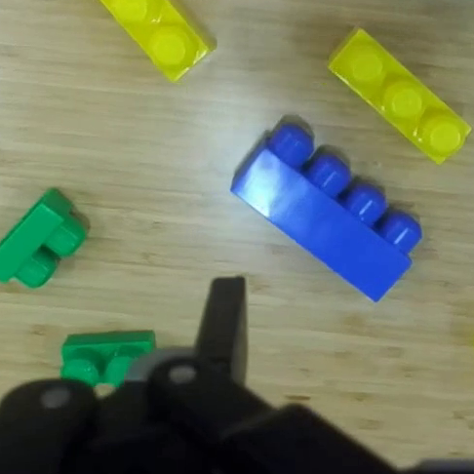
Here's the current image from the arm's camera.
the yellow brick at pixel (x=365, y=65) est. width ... 3.0 cm
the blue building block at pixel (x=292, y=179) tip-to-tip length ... 12.8 cm
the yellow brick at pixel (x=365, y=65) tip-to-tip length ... 9.4 cm
